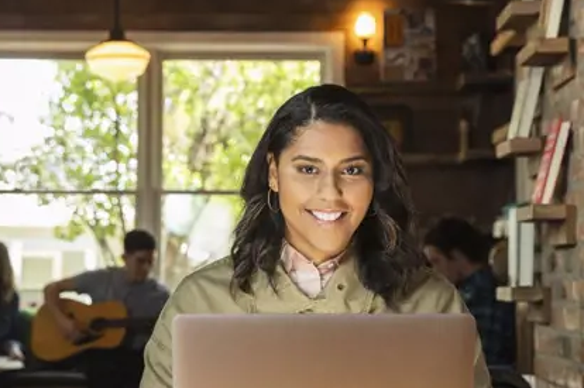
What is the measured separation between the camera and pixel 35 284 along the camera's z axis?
693 centimetres

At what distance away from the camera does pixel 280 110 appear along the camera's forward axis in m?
2.09

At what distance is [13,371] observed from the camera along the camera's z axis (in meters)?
6.14

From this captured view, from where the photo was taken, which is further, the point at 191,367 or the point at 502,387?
the point at 502,387

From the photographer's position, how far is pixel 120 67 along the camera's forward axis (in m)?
6.06

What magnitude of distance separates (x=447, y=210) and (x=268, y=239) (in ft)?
15.5

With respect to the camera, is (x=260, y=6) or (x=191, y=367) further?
(x=260, y=6)

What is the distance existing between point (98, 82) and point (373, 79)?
153cm

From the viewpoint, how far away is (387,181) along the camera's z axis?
81.6 inches

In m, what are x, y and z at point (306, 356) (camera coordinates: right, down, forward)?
(0.02, 0.18, 1.37)

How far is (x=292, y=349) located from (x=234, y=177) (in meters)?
5.67

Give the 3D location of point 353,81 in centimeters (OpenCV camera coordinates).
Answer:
(33, -61, 682)

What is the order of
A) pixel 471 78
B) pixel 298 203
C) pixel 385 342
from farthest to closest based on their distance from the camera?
pixel 471 78
pixel 298 203
pixel 385 342

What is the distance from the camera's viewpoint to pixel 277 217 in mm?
2152

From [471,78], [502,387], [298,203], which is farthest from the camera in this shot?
[471,78]

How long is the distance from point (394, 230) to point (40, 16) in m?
5.15

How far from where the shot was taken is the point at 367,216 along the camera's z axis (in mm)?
2124

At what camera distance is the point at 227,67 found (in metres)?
7.02

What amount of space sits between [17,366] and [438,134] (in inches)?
101

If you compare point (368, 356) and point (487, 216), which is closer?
point (368, 356)

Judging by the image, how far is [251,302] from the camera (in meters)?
2.13

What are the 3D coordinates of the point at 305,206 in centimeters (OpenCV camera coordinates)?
(2, 2, 202)

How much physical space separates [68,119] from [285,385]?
5.78 meters
